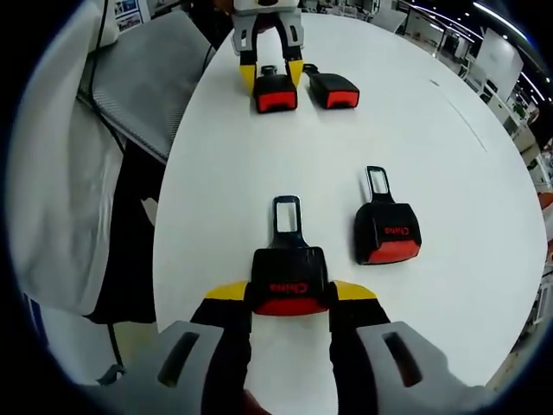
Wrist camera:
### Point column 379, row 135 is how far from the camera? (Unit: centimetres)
20 cm, roughly.

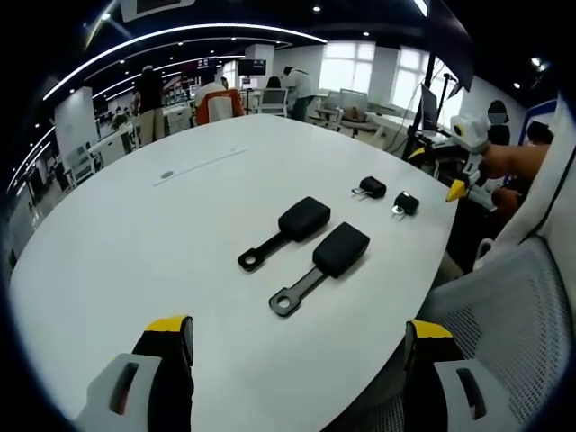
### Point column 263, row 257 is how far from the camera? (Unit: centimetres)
25 cm, roughly.

